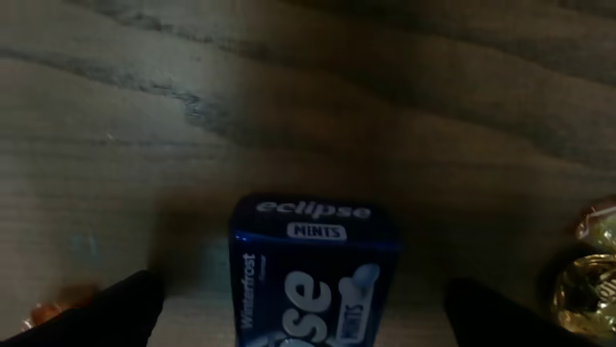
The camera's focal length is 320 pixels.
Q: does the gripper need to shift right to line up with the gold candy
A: Yep
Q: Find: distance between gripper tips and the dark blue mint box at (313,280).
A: About 30 mm
